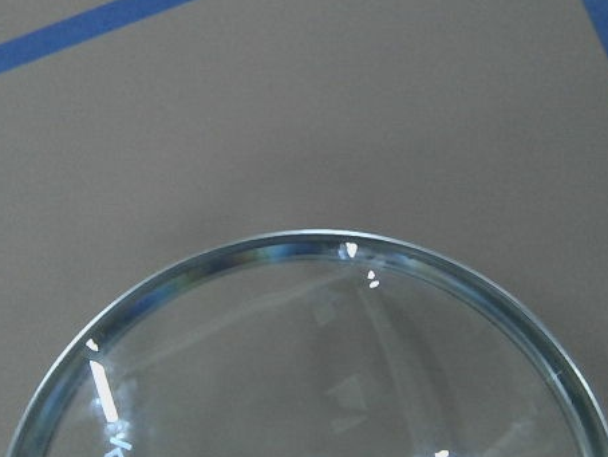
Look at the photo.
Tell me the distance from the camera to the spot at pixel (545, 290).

223 millimeters

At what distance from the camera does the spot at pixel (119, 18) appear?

227 millimeters

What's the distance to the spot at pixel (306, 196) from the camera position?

223 millimeters

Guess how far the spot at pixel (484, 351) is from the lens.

207 millimeters

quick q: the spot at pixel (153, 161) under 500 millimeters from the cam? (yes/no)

Yes

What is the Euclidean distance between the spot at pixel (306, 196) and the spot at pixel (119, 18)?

93 millimeters

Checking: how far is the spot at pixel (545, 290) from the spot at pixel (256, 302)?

103 millimeters

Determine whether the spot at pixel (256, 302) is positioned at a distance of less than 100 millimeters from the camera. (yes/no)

No

